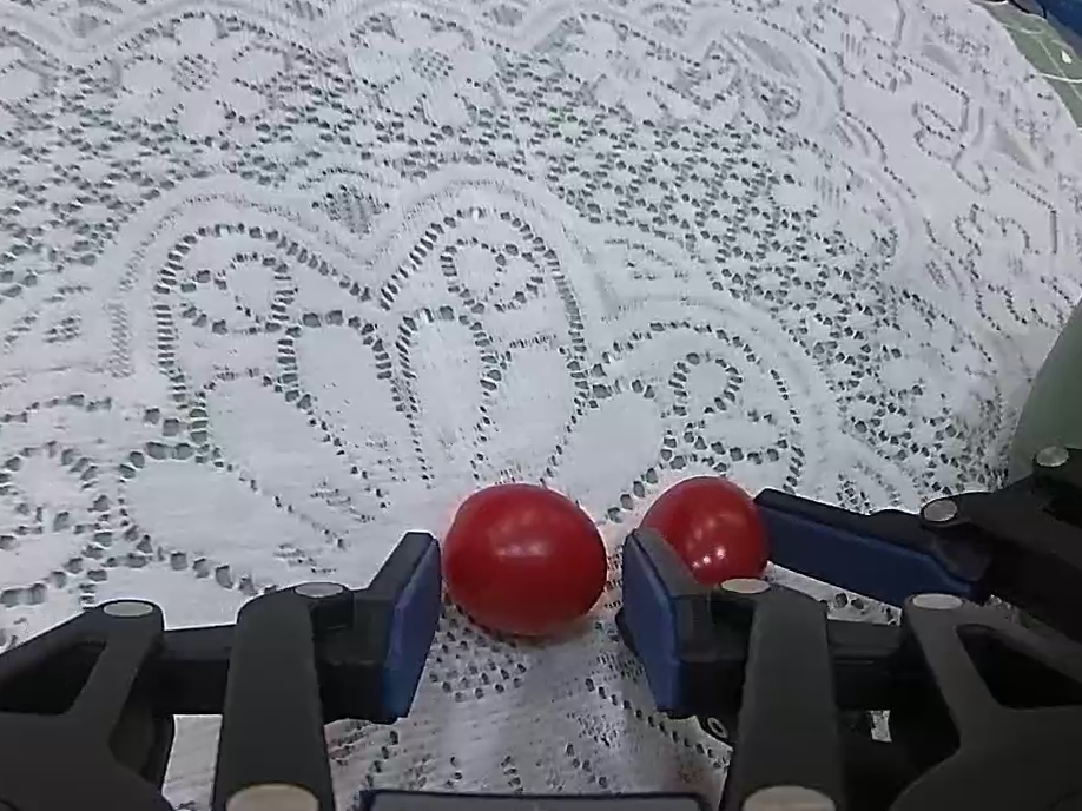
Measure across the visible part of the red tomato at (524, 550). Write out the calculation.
Physical size: about 3.0 cm
Edges: (524, 486), (524, 635)
Apparent size = 635 - 486 = 149 px
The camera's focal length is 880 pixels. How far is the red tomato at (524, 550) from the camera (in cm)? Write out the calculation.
Depth = focal length * physical size / apparent size = 880 * 3.0 / 149 = 17.7 cm
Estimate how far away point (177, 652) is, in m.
0.092
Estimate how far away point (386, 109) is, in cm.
26.2
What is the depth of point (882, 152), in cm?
34.1
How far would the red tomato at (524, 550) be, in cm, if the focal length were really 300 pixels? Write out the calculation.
Depth = focal length * physical size / apparent size = 300 * 3.0 / 149 = 6.0 cm
